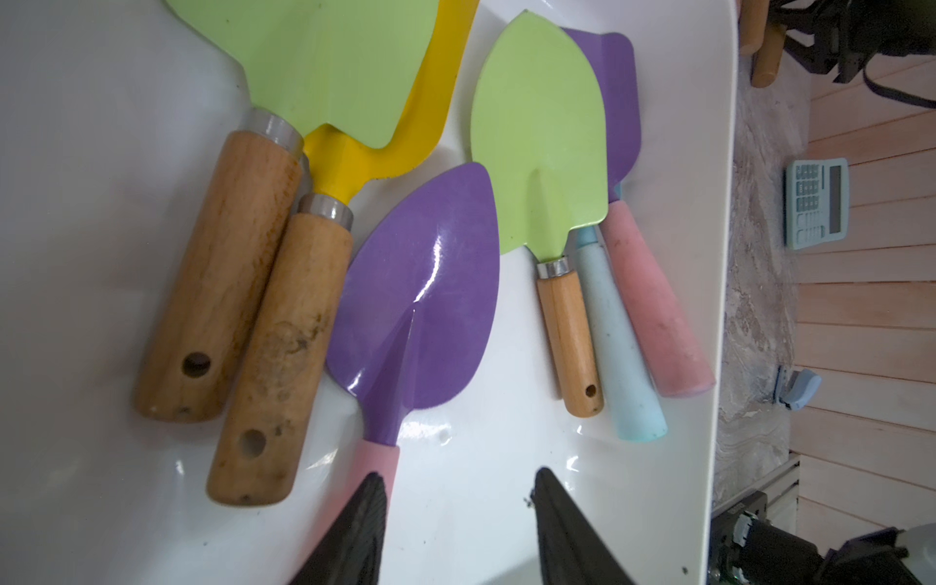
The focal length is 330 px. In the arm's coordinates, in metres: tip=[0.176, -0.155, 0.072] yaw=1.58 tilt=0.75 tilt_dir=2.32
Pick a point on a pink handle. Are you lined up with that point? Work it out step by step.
Pink handle: pixel (381, 462)
Going straight down, the gripper lands at: (398, 434)
Gap right in the picture ≈ -0.007 m
Gap up in the picture ≈ -0.009 m
Picture right, in the arm's axes = (cos(yaw), sin(yaw)) = (cos(1.58), sin(1.58)) = (-0.009, 1.000)
Picture up, in the arm's axes = (-sin(yaw), cos(yaw)) = (-1.000, -0.009)
Move = gap right * picture right + gap up * picture up = -0.007 * (-0.009, 1.000) + (-0.009) * (-1.000, -0.009) = (0.009, -0.007) m
Target = tip + move = (0.176, -0.155) + (0.009, -0.007) = (0.185, -0.162) m
Length of the move = sqrt(0.009^2 + (-0.007)^2) = 0.011 m
Lined up (within 0.02 m)? 0.011 < 0.02, so yes
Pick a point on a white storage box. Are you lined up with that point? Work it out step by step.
White storage box: pixel (683, 254)
Going straight down, the gripper lands at: (398, 434)
Gap right in the picture ≈ 0.149 m
Gap up in the picture ≈ 0.073 m
Picture right, in the arm's axes = (cos(yaw), sin(yaw)) = (cos(1.58), sin(1.58)) = (-0.009, 1.000)
Picture up, in the arm's axes = (-sin(yaw), cos(yaw)) = (-1.000, -0.009)
Move = gap right * picture right + gap up * picture up = 0.149 * (-0.009, 1.000) + 0.073 * (-1.000, -0.009) = (-0.074, 0.148) m
Target = tip + move = (0.176, -0.155) + (-0.074, 0.148) = (0.102, -0.007) m
Length of the move = sqrt((-0.074)^2 + 0.148^2) = 0.165 m
Lined up (within 0.02 m)? 0.165 >= 0.02, so no
